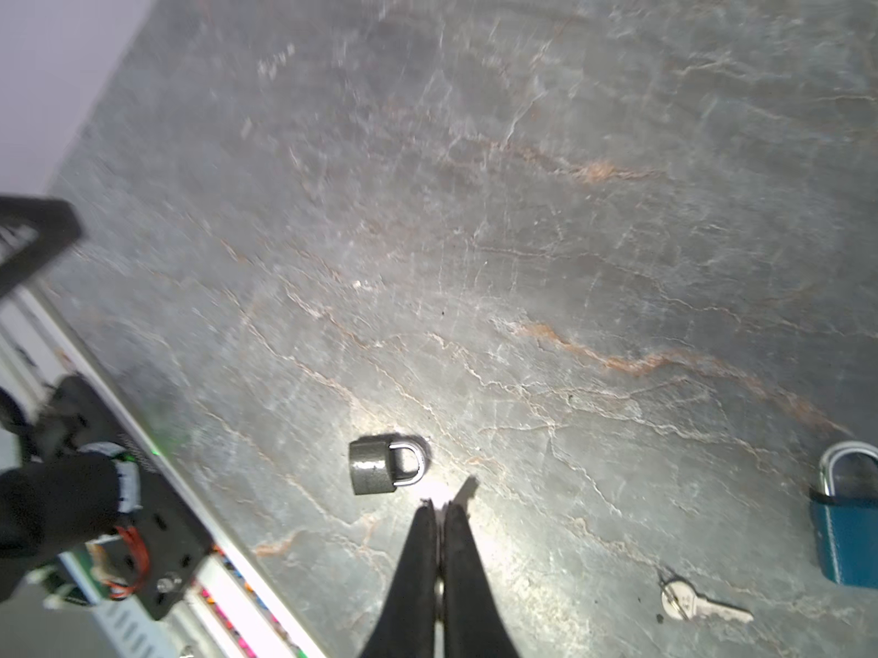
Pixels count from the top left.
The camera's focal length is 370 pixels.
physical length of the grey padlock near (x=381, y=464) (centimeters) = 5.3
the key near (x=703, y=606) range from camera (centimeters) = 20.0
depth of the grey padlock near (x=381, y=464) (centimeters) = 23.8
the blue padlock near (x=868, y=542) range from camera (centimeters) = 17.5
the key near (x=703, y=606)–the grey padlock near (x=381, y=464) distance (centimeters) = 19.3
